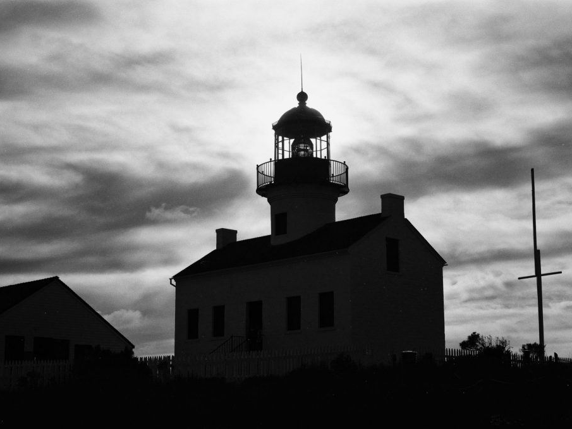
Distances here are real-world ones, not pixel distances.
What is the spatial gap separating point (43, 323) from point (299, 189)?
12261 millimetres

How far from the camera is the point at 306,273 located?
3265cm

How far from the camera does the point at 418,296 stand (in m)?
33.7

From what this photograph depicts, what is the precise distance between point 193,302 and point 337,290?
351 inches

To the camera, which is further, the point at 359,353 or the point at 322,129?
the point at 322,129

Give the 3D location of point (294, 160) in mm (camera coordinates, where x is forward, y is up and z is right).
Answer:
(36155, 2397, 363)

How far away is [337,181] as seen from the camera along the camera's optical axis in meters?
36.4

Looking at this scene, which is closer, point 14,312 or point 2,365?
point 2,365

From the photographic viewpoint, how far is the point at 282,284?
1320 inches

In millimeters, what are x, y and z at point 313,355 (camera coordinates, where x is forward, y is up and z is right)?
(26740, -4599, 908)

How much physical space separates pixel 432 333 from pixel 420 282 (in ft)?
7.16

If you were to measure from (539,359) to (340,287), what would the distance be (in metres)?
7.71

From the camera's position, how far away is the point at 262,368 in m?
26.9

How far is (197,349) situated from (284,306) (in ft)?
19.0

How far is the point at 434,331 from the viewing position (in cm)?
3386

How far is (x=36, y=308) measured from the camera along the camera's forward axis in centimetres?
3424

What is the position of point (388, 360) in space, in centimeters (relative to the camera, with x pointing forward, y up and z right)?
(3101, -553, 388)

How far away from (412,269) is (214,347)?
931 cm

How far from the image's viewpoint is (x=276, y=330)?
33.4 metres

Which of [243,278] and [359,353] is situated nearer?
[359,353]

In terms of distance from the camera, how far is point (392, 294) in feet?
107
